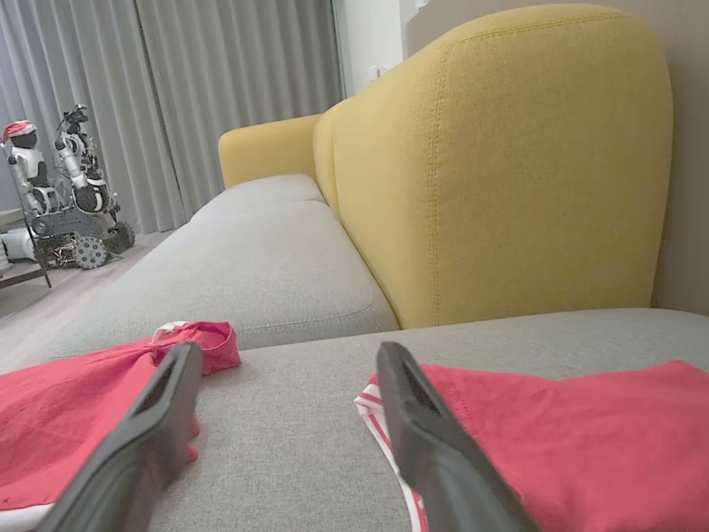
Guess how far the spot at pixel (x=302, y=438) is from the lens. (Unit: inches)
11.6 inches.
Guess how far the spot at pixel (x=458, y=55) is from the lens. (Unit: inches)
21.7 inches.
Guess how far the spot at pixel (x=176, y=13) is from the lens. (Unit: inches)
130.4 inches.
